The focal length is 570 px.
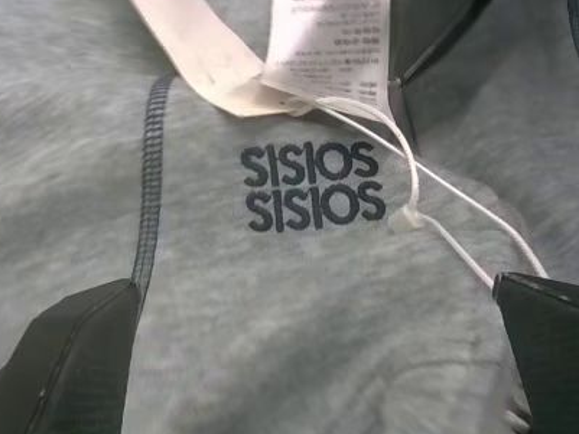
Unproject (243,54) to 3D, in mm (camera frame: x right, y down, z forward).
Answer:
(-16, -54, 192)

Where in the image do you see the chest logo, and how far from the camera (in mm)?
[312, 186], 166 mm

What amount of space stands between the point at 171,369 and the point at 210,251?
35mm

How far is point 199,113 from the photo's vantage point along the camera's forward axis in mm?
175

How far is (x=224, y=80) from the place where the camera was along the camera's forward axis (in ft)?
0.598

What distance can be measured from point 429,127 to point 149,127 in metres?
0.086

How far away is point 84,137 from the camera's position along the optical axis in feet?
0.551

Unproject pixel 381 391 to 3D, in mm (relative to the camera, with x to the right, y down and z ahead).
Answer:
(22, 42, 134)

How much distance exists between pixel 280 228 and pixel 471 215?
0.053 meters

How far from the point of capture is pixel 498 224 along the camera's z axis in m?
0.159

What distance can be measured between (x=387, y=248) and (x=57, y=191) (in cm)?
9.5

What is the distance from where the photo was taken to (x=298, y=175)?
0.552ft

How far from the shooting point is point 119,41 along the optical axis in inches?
7.85

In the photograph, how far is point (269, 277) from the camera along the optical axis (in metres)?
0.152

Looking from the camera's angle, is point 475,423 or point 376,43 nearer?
point 475,423

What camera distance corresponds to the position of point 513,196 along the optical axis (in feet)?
0.549

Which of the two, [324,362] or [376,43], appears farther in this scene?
[376,43]
